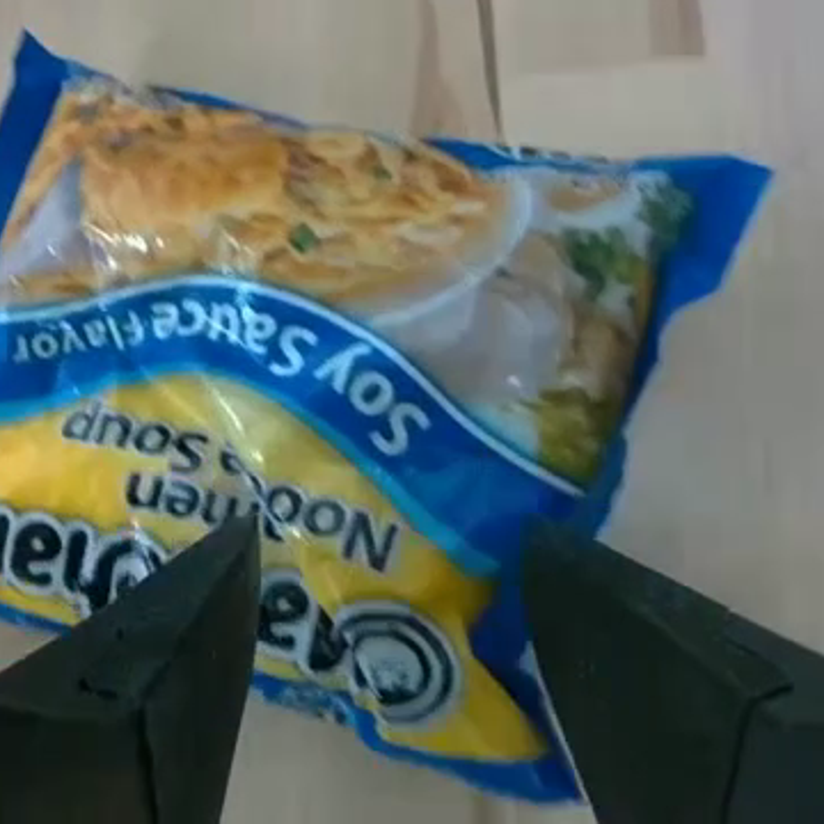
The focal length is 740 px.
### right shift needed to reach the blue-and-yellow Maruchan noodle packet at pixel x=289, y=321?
Nope.

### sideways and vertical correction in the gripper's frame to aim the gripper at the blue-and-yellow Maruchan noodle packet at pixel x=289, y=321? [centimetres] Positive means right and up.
[-1.6, 2.9]

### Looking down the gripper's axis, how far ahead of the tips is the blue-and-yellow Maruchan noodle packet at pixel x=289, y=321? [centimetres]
2.1

